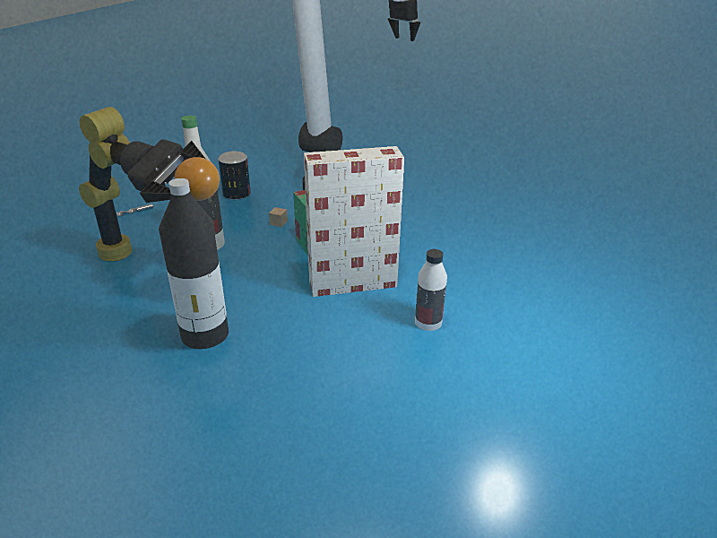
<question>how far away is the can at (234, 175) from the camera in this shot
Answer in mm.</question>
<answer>About 1521 mm</answer>
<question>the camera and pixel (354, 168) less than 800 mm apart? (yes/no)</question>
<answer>No</answer>
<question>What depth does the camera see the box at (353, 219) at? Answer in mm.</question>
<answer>About 1131 mm</answer>
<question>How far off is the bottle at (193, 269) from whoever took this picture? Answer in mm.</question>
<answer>About 983 mm</answer>
